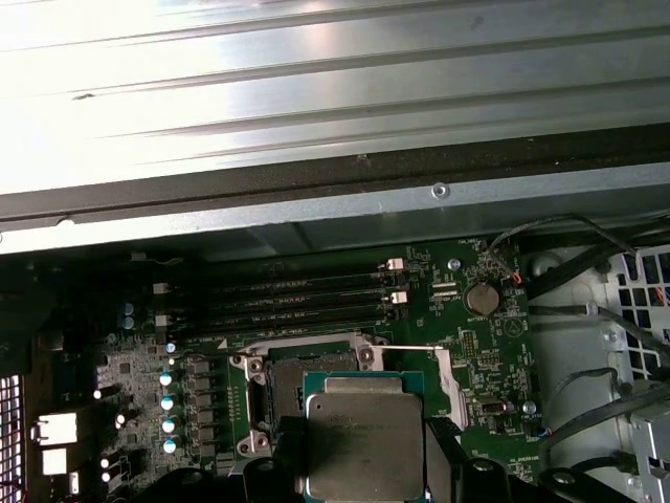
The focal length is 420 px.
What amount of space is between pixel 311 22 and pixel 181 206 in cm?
25.3

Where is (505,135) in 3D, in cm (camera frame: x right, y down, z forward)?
(12.5, -8.9, 30.3)

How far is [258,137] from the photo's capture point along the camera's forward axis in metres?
0.308

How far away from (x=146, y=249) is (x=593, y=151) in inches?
8.28

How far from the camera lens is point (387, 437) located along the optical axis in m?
0.144

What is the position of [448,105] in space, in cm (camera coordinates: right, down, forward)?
(8.4, -11.2, 30.6)

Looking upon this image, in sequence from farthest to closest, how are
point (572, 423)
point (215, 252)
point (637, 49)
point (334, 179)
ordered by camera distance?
point (637, 49)
point (215, 252)
point (572, 423)
point (334, 179)

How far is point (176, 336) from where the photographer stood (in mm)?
266

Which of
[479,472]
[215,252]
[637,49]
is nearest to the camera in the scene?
[479,472]

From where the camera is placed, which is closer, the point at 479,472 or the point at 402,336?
the point at 479,472

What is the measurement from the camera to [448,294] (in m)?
0.268

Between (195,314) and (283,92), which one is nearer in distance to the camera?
(195,314)

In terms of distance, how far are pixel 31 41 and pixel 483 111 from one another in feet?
1.160

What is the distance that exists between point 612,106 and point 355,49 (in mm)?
195

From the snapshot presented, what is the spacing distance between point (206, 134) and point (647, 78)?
0.329 metres

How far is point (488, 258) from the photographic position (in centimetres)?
27.0

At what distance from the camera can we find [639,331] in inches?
9.76

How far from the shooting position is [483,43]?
30.9 cm

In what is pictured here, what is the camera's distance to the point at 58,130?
313mm

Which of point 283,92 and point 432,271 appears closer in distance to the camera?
point 432,271

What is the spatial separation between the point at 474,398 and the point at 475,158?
187 mm

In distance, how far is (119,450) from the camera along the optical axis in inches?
10.33

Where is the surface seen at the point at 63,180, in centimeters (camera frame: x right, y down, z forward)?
(-20.6, -5.8, 31.0)
